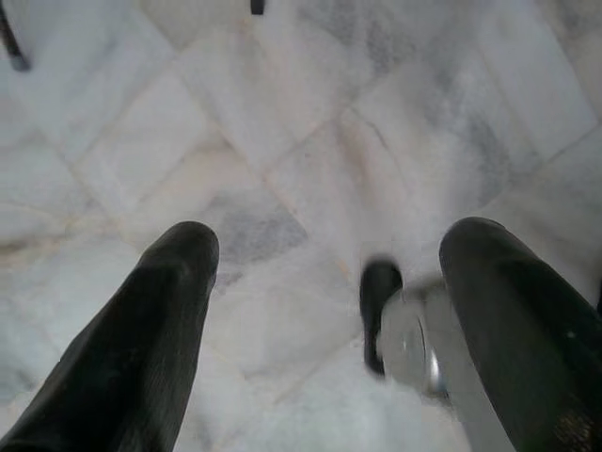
Check: the marble floor at (281, 141) nearer than 0.3 metres to camera? Yes or no?
=> No
i need the depth for the spot at (407, 244)
Use m.
=> 0.632
Is the spot at (413, 323) located more distant from the camera compared to the spot at (447, 200)? Yes or no?
=> No
